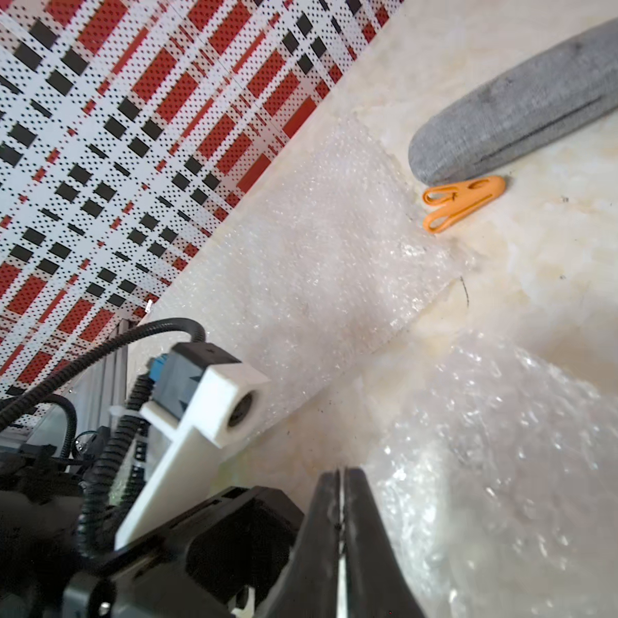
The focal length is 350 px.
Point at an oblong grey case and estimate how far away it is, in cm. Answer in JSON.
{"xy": [589, 73], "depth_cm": 20.2}
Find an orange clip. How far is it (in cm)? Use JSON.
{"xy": [465, 196], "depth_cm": 24.3}
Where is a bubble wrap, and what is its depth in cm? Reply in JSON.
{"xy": [328, 267], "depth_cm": 31.7}
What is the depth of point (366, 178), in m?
0.34
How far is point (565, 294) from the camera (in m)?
0.19
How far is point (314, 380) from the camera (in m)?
0.27
